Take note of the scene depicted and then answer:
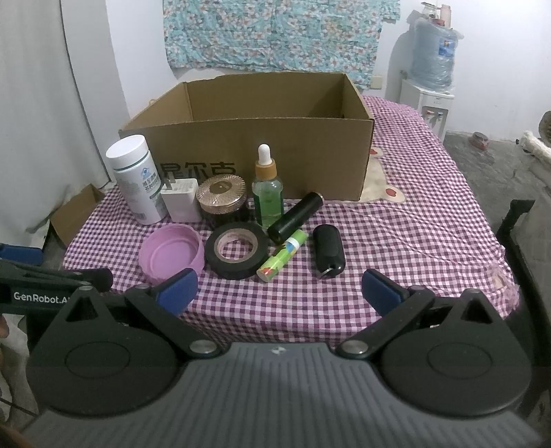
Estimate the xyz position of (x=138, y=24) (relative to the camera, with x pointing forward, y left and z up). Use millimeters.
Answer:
(897, 702, 929)

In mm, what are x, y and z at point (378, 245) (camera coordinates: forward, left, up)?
(271, -109, -37)

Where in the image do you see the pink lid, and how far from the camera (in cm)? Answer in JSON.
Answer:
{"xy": [171, 253], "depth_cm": 28.3}

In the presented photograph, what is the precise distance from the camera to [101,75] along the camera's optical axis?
2.823 feet

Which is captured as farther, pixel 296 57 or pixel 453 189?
pixel 296 57

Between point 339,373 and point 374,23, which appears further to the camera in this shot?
point 374,23

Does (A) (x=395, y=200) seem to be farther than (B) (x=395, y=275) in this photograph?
Yes

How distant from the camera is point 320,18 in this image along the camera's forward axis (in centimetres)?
114.3

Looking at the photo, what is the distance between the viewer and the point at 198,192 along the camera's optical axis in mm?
297

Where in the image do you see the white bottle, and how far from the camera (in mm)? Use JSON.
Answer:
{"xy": [136, 179], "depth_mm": 274}

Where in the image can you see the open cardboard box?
[276,152]

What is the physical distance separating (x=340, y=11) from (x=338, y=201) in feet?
4.456

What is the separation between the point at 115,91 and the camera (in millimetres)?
927

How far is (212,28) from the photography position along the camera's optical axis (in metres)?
1.199

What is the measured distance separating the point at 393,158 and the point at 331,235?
22.4 cm

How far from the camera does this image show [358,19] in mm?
1112

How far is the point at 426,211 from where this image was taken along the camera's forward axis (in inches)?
12.14

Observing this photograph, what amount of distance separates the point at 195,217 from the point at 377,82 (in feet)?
4.854

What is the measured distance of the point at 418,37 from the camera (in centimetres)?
103.4

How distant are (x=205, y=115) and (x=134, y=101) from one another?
84.0 cm
